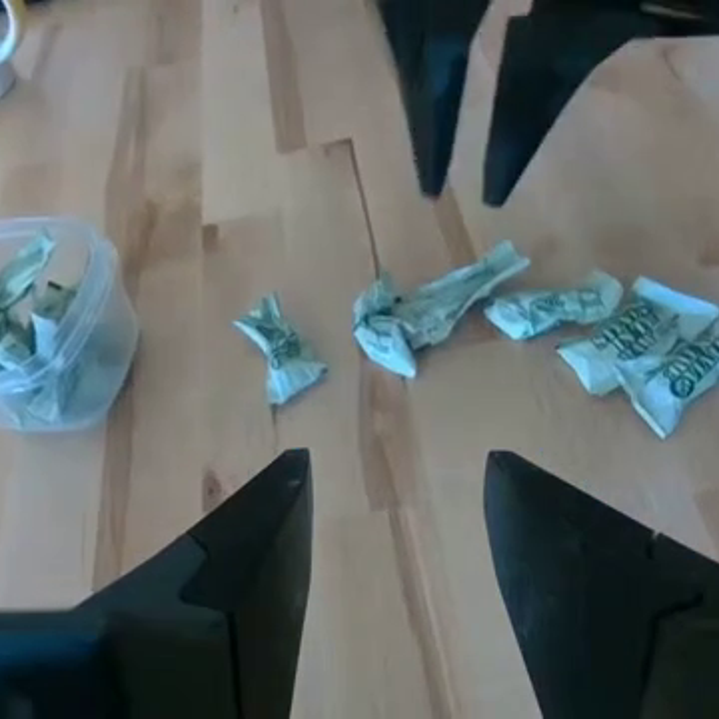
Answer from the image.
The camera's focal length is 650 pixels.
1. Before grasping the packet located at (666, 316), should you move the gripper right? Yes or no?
Yes.
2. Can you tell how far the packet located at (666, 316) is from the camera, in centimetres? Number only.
25.2
